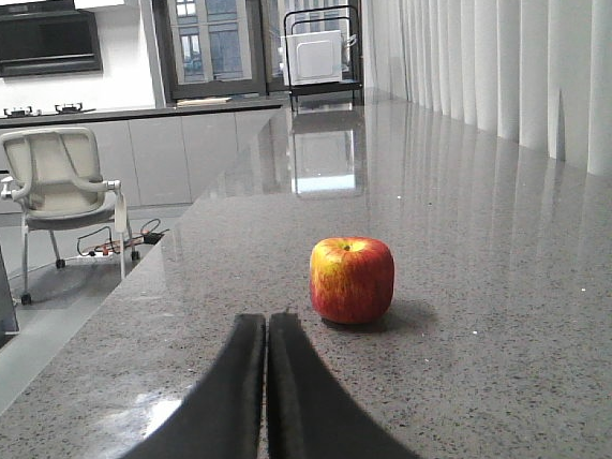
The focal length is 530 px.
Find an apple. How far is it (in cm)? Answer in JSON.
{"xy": [351, 268], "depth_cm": 40.3}
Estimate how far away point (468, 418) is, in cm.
30.8
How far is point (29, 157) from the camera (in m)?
2.481
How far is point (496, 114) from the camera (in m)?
1.352
